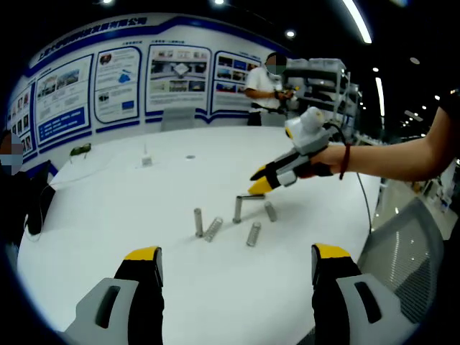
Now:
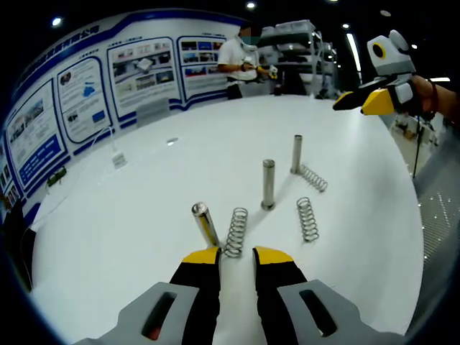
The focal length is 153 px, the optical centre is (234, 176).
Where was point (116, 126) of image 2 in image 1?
[142, 119]
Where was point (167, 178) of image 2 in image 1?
[181, 187]
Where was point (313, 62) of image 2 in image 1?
[336, 102]
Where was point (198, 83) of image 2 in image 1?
[225, 99]
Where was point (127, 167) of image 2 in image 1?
[151, 168]
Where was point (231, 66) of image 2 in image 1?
[257, 92]
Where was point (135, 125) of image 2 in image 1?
[160, 124]
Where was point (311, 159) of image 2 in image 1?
[282, 199]
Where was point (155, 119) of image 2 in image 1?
[179, 124]
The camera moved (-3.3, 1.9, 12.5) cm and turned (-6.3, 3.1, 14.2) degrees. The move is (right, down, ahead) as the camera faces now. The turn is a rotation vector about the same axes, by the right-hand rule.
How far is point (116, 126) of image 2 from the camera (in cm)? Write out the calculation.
Same point in image 1: (142, 119)
Lens distortion: too large to triangulate
Depth ~ 146.1 cm
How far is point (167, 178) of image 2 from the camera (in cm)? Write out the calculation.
Same point in image 1: (181, 187)
Lens distortion: too large to triangulate
Depth ~ 24.8 cm
